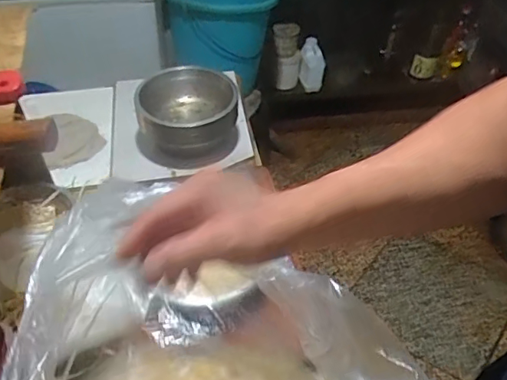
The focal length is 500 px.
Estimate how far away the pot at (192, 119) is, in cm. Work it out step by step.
Endpoints: (135, 113), (238, 113)
True size ≈ 19.9 cm
Size in pixels = 238 - 135 = 103 px
Distance = focal length · true size / size in pixels = 500 · 19.9 / 103 = 96.6 cm
